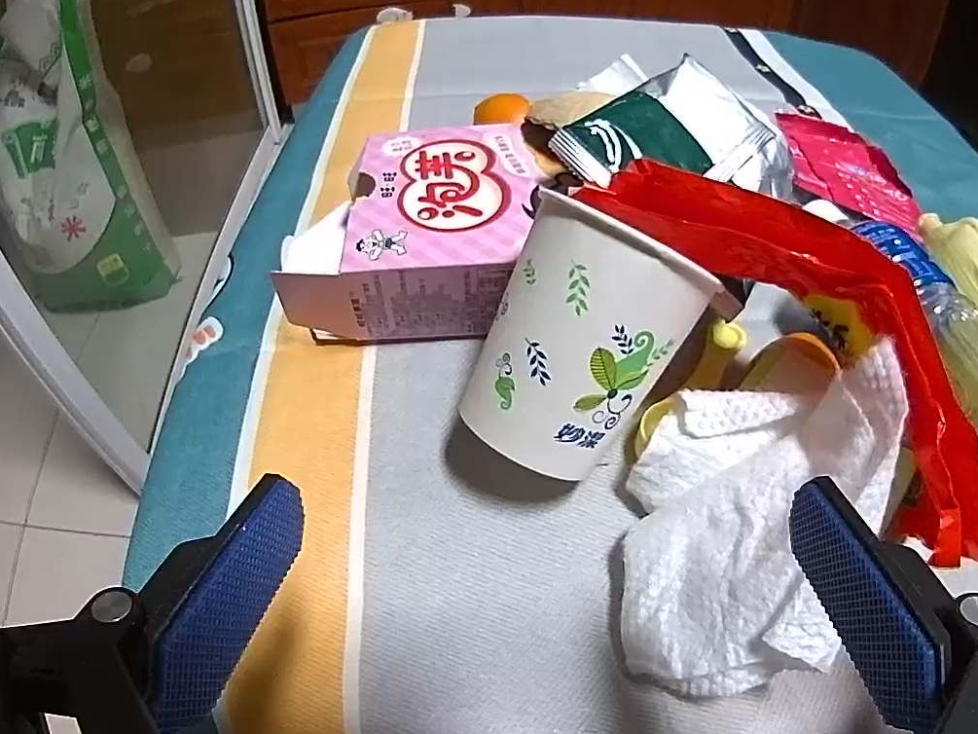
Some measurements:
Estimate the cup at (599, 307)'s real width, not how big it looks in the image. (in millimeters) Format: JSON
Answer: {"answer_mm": 53}
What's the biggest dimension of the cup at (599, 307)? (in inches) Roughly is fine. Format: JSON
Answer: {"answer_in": 3}
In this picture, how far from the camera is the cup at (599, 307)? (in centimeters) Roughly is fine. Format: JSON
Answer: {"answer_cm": 17}
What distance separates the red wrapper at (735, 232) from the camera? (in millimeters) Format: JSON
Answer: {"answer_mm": 167}
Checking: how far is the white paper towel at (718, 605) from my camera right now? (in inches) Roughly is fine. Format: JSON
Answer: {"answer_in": 6}
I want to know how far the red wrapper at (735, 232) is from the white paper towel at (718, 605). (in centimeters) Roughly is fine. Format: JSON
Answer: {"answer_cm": 11}
